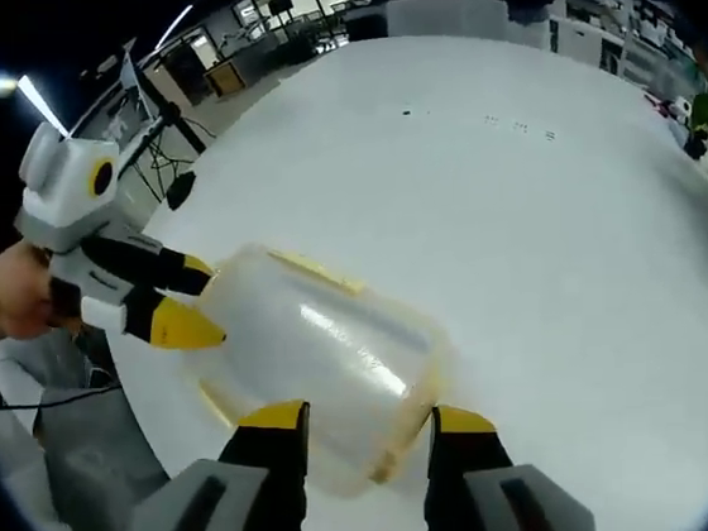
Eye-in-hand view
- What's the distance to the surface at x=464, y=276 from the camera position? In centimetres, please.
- Around 20.5 centimetres.
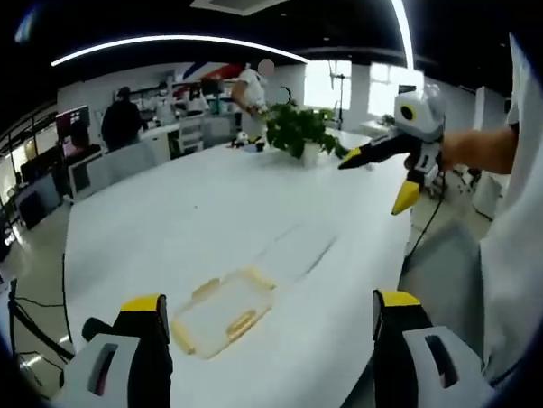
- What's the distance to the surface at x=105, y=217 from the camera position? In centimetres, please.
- Around 50.9 centimetres.
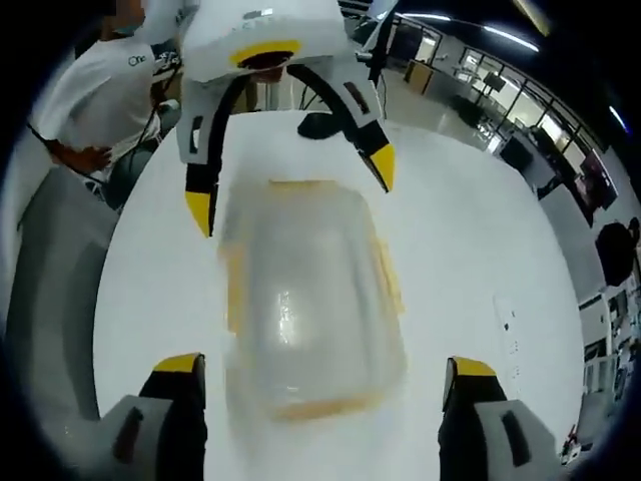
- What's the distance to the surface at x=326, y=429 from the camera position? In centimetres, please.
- Around 14.9 centimetres.
